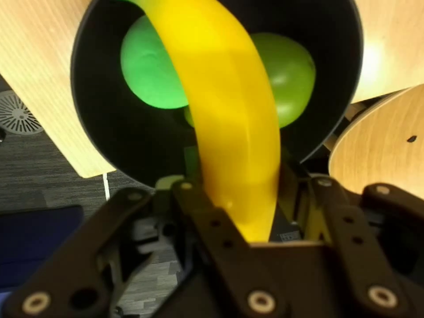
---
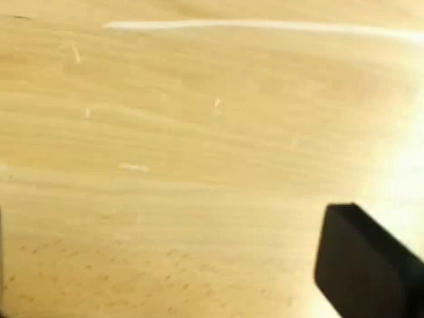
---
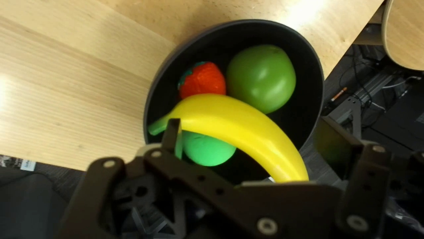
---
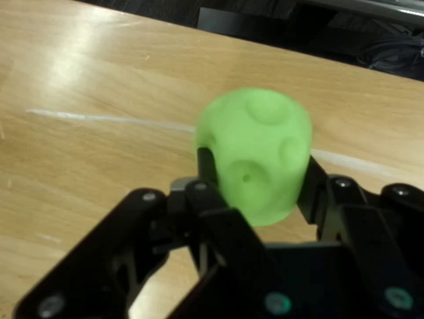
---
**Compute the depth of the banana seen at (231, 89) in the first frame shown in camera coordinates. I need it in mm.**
134

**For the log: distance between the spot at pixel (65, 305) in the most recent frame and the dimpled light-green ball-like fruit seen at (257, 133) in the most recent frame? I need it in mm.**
102

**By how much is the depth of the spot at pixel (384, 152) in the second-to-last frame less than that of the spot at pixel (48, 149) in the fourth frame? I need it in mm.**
107

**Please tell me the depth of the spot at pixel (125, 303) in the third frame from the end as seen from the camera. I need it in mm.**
404

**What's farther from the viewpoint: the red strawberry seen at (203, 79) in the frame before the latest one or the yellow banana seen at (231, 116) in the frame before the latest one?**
red strawberry

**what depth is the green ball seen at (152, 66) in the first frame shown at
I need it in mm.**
210

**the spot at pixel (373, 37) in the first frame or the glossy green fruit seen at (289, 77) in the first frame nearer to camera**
glossy green fruit seen at (289, 77) in the first frame

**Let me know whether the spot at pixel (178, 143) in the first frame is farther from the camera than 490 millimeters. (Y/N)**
N.

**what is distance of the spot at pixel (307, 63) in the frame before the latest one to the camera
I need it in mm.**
229

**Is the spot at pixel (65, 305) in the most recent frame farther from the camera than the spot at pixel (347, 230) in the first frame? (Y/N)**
N.

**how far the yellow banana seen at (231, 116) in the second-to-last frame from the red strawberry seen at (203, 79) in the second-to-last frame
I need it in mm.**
49

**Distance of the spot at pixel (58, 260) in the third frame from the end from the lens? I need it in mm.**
391

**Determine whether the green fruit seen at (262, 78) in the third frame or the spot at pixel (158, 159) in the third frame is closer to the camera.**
spot at pixel (158, 159) in the third frame

